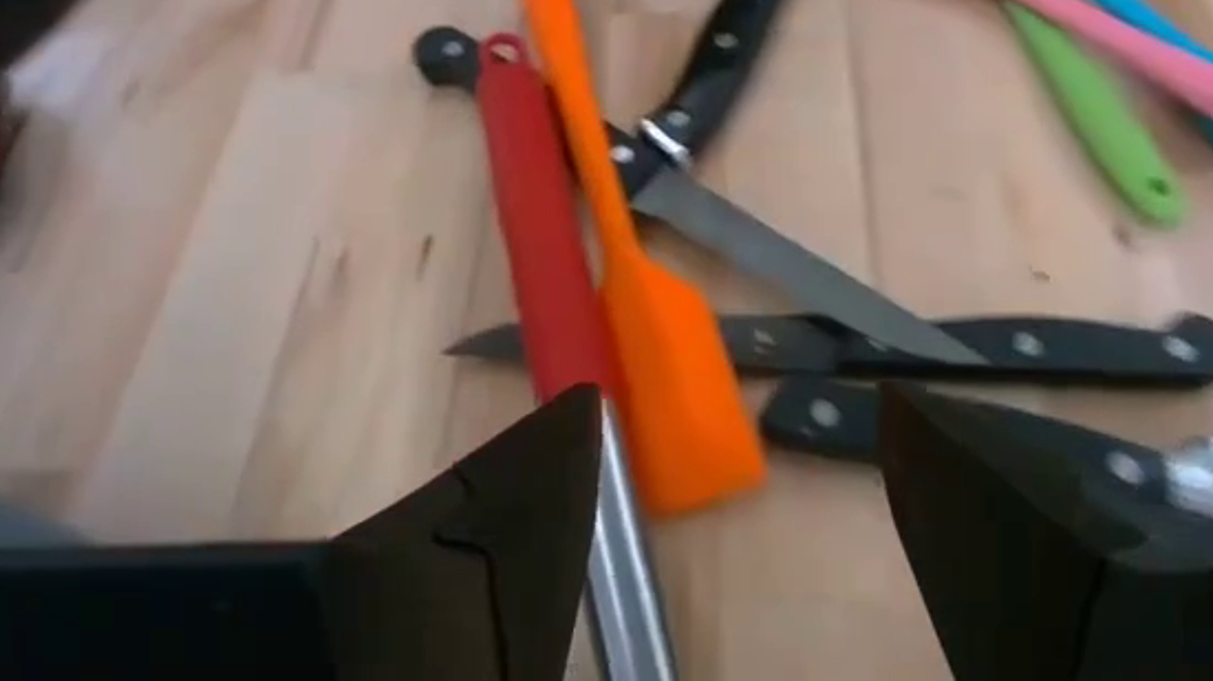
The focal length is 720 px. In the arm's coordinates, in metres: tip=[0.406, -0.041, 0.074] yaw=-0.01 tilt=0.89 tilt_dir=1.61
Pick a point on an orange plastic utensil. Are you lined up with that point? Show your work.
Orange plastic utensil: at (691, 435)
Going straight down, the gripper lands at: (746, 535)
Offset right in the image ≈ -0.013 m
Offset up in the image ≈ 0.022 m
Image right, in the arm's axes = (cos(yaw), sin(yaw)) = (cos(-0.01), sin(-0.01)) = (1.000, -0.010)
Image up, in the arm's axes = (-sin(yaw), cos(yaw)) = (0.010, 1.000)
Move = offset right · image right + offset up · image up = -0.013 · (1.000, -0.010) + 0.022 · (0.010, 1.000) = (-0.013, 0.022) m
Target = tip + move = (0.406, -0.041) + (-0.013, 0.022) = (0.393, -0.019) m
Distance to move = √((-0.013)² + 0.022²) = 0.026 m
Lined up (within 0.02 m)? 0.026 ≥ 0.02, so no
